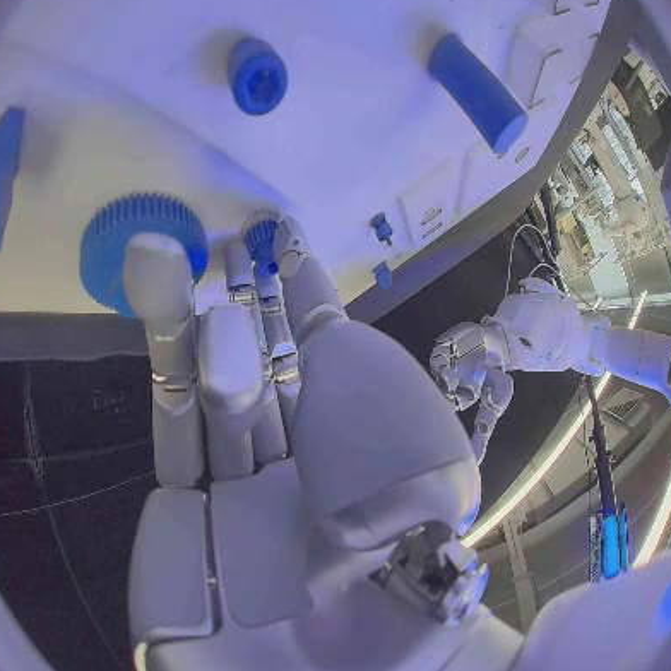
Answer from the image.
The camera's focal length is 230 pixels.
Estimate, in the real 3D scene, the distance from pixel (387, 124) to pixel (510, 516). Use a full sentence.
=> The distance from pixel (387, 124) to pixel (510, 516) is 2963 millimetres.
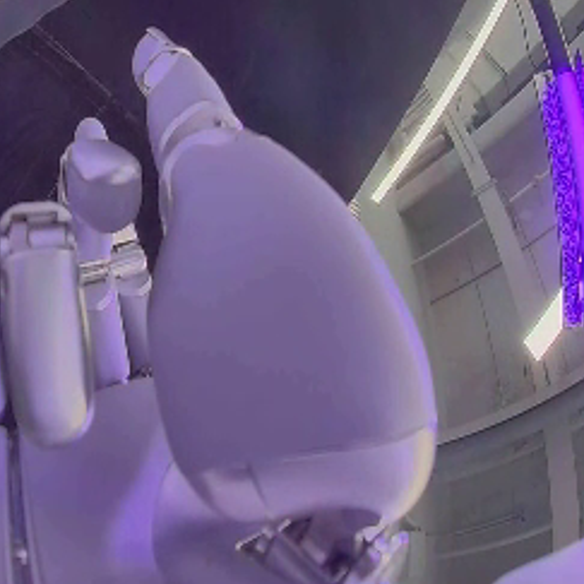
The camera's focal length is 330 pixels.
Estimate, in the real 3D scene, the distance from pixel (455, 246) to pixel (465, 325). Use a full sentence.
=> The distance from pixel (455, 246) to pixel (465, 325) is 525 millimetres.
